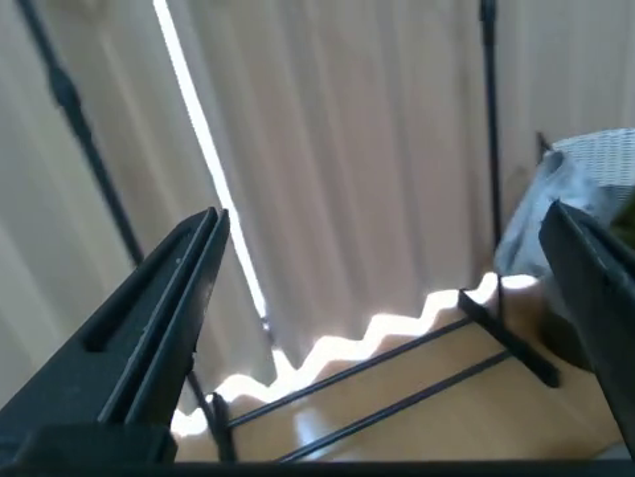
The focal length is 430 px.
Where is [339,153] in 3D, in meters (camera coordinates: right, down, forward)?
(0.055, -0.205, 1.035)

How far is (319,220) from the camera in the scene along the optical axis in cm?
104.3

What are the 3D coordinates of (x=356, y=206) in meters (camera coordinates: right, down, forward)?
(0.103, -0.084, 1.107)

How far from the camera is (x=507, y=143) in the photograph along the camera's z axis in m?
1.102

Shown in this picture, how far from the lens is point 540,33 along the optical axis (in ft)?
3.319

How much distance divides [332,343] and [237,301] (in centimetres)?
32.9

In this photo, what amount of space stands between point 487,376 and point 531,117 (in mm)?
675

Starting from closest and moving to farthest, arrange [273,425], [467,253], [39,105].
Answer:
[39,105] → [273,425] → [467,253]

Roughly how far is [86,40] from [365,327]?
0.926 m

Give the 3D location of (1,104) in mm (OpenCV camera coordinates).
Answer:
(-546, -234, 797)

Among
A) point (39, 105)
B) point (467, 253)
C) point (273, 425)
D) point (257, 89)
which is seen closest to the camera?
point (39, 105)

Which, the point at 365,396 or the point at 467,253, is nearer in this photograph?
the point at 365,396

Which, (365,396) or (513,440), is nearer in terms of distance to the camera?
(513,440)

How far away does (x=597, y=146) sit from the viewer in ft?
3.456

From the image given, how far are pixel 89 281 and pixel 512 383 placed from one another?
3.243 feet

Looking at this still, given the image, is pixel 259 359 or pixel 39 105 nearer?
pixel 39 105

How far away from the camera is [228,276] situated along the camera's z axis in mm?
1019

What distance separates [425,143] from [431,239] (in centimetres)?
27.9

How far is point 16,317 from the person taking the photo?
962 mm

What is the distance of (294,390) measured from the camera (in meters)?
1.146

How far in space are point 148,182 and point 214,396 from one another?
0.587 meters

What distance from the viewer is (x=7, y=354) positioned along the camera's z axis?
3.243 feet

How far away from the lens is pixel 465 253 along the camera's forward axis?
1228 mm
